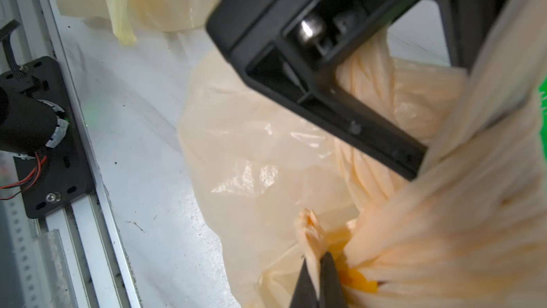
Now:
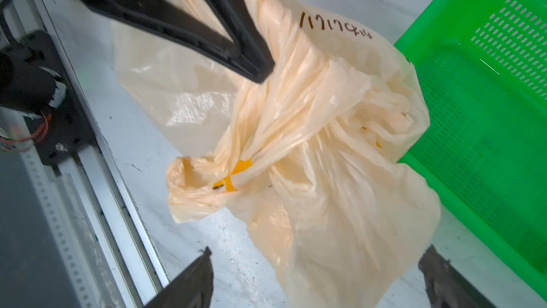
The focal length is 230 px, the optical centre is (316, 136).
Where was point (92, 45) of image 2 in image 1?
[104, 76]
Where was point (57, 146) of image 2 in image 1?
[49, 196]
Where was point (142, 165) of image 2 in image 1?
[146, 224]
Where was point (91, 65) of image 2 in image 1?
[100, 99]
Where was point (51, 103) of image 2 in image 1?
[49, 143]
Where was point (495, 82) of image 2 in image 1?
out of view
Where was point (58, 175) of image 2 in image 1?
[44, 231]
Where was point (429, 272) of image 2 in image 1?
on the gripper
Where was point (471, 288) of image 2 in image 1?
on the gripper
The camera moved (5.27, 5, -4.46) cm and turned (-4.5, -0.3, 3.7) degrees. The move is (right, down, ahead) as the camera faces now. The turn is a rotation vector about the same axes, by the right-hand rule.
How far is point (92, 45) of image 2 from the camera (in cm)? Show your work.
In image 1: (104, 76)
Lens distortion: small, but non-square pixels can throw off triangulation
Estimated depth ~ 36.3 cm
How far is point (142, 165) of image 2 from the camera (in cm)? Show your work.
In image 1: (146, 224)
Lens distortion: small, but non-square pixels can throw off triangulation
Estimated depth ~ 32.8 cm
